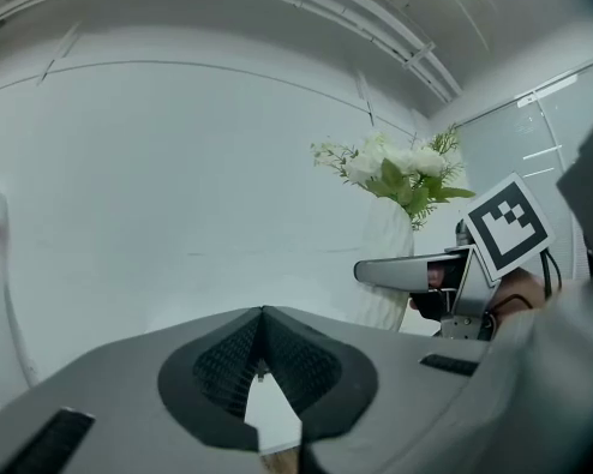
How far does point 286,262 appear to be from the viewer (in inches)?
42.12

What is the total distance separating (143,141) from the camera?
69.9 cm

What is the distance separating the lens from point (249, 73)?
3.350 feet

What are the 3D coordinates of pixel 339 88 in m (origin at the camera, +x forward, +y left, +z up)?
(1.468, -0.485, 1.461)

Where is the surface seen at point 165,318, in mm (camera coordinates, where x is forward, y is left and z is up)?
(738, 638, -435)

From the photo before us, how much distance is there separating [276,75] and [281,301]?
1699 millimetres

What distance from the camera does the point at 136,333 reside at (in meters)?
0.66

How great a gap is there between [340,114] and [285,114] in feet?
1.92

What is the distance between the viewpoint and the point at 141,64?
63.2 centimetres

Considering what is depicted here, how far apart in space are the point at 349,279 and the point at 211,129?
1364 millimetres

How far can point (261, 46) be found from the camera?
109.2cm

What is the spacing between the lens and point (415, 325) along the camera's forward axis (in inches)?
71.06

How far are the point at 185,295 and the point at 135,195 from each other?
58.9 centimetres

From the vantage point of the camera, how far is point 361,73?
1664 mm

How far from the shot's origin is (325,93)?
135.0 centimetres

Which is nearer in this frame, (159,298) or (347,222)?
(159,298)

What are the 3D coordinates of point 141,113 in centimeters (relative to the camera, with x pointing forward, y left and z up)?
(67.9, 90.6, 72.6)

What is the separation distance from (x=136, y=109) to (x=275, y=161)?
0.96m

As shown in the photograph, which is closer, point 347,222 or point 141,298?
point 141,298

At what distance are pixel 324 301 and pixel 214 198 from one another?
3.097 feet

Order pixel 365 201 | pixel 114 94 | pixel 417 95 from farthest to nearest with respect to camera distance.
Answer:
pixel 417 95 > pixel 365 201 > pixel 114 94

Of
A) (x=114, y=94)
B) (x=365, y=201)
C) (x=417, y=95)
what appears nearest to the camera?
(x=114, y=94)

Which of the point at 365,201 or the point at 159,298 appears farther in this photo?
the point at 365,201
